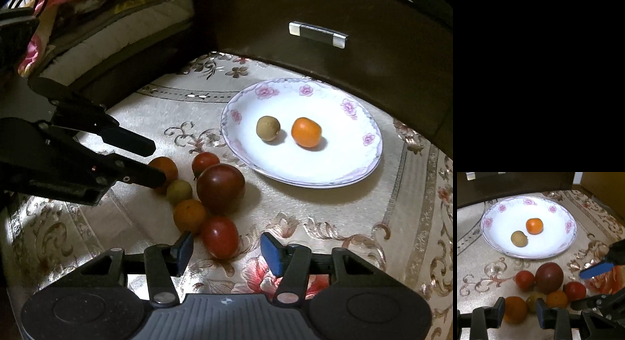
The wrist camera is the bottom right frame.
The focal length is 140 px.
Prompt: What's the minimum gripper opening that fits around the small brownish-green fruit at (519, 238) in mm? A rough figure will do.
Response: 31 mm.

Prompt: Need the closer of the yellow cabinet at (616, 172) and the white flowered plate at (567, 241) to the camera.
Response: The white flowered plate.

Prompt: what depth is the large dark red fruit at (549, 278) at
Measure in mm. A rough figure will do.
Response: 188 mm.

